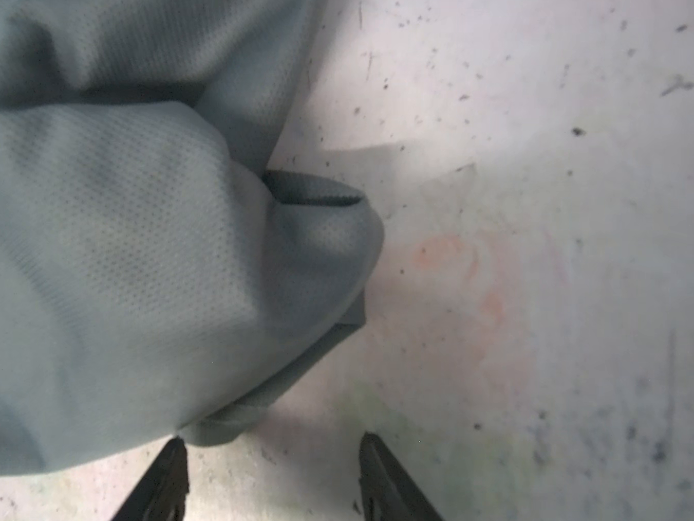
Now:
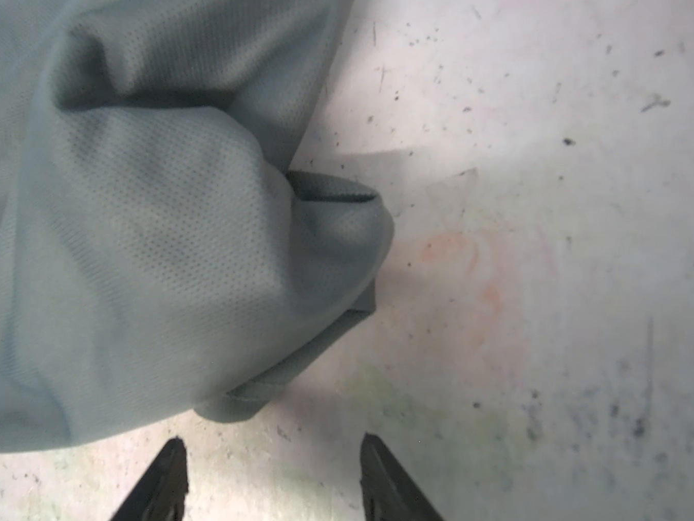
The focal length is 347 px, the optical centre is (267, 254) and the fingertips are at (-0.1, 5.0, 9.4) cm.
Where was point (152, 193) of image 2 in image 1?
[103, 203]
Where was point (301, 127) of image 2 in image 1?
[278, 123]
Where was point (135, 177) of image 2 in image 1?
[84, 185]
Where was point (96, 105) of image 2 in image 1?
[42, 102]
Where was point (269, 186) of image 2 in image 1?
[238, 192]
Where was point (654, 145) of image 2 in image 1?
[676, 134]
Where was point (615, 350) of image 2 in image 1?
[631, 366]
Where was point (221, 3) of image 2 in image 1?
out of view
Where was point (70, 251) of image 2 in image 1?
[20, 268]
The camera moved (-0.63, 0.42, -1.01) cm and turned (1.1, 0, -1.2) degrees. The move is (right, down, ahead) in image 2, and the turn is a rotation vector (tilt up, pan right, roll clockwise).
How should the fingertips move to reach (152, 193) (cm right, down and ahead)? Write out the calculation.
In image 1: (103, 203)
Lens distortion: small
Corrected for the turn = (103, 203) rotated by (-1.1, 0, 1.2) degrees = (104, 206)
Parallax in x = 104 - 152 = -48 px
Pixels from centre = 104 - 267 = -163 px
Depth = (focal length * move right - pixels from centre * move ahead) / parallax = (347 * (-0.63) - (-163) * (-1.01)) / (-48) = (-218.61 - 164.63) / (-48) = -383.24 / (-48) = 8.0 cm
Right of the camera = (x - centre x) * depth / focal length = (152 - 267) * 8.0 / 347 = -2.7 cm
Down from the camera = (y - centre y) * depth / focal length = (193 - 254) * 8.0 / 347 = -1.4 cm
From the fingertips = (right, down, depth) - fingertips = (-2.7, -1.4, 8.0) - (-0.1, 5.0, 9.4) = (-2.6, -6.4, -1.4) cm
Would the fingertips close on that exact spot? no
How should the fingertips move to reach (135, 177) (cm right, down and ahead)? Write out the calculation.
In image 1: (84, 185)
Lens distortion: small
Corrected for the turn = (84, 185) rotated by (-1.1, 0, 1.2) degrees = (86, 188)
Parallax in x = 86 - 135 = -49 px
Pixels from centre = 86 - 267 = -181 px
Depth = (focal length * move right - pixels from centre * move ahead) / parallax = (347 * (-0.63) - (-181) * (-1.01)) / (-49) = (-218.61 - 182.81) / (-49) = -401.42 / (-49) = 8.2 cm
Right of the camera = (x - centre x) * depth / focal length = (135 - 267) * 8.2 / 347 = -3.1 cm
Down from the camera = (y - centre y) * depth / focal length = (177 - 254) * 8.2 / 347 = -1.8 cm
From the fingertips = (right, down, depth) - fingertips = (-3.1, -1.8, 8.2) - (-0.1, 5.0, 9.4) = (-3.0, -6.8, -1.2) cm
Would the fingertips close on that exact spot? no
